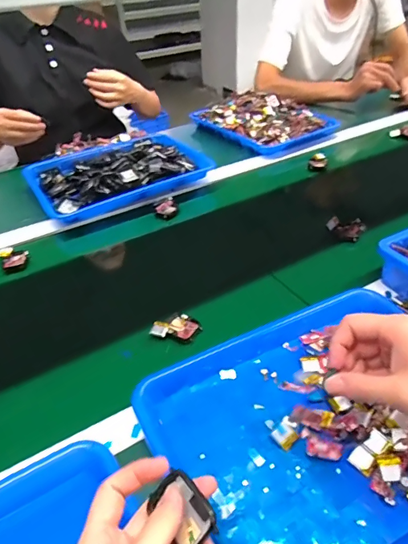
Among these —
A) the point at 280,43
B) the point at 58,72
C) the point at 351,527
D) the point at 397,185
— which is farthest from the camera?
the point at 397,185

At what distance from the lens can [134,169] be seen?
0.778 meters

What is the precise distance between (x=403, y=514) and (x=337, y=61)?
4.191 feet

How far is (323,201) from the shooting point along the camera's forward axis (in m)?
1.429

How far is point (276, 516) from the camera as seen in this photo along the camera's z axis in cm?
35.1

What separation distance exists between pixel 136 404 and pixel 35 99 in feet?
2.869

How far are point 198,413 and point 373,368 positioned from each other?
0.177 meters

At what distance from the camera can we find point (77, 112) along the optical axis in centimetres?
105.7

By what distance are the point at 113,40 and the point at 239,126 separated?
41.8 centimetres

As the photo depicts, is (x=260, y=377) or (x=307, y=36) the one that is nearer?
(x=260, y=377)

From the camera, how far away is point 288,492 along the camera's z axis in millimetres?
366

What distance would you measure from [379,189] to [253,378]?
1.109 metres

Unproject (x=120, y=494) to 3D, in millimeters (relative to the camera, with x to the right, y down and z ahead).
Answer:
(-55, 146, 275)

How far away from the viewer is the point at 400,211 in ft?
4.657

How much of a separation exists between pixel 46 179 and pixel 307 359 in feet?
1.953

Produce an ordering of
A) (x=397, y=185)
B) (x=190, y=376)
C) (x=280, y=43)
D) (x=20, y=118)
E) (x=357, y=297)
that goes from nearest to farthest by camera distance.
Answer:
(x=190, y=376), (x=357, y=297), (x=20, y=118), (x=280, y=43), (x=397, y=185)

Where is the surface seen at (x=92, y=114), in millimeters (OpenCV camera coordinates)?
(-289, -407, 1079)

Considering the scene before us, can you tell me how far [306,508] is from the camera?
1.169 feet

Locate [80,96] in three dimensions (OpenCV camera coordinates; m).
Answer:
(-0.312, -0.443, 1.058)

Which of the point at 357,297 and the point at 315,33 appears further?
the point at 315,33

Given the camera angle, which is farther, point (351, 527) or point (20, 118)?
point (20, 118)

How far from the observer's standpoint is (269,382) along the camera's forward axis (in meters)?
0.455

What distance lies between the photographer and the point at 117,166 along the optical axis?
2.590 feet
